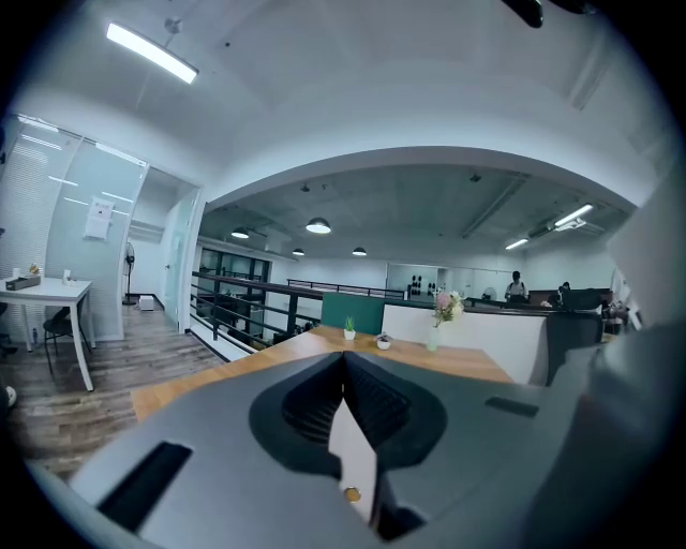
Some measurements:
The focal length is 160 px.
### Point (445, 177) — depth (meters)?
Measured from the camera, point (445, 177) is 2.760 m away.

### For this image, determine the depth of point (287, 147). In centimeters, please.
The z-distance from the camera to point (287, 147) is 149.3 cm.

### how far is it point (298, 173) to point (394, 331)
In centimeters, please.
The direct distance between point (298, 173) and point (394, 331) works out to 167.3 cm.

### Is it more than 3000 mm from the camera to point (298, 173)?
No

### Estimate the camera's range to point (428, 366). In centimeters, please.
Looking through the camera, point (428, 366) is about 56.2 cm away.

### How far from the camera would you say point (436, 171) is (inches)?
The range from the camera to point (436, 171) is 104.5 in.

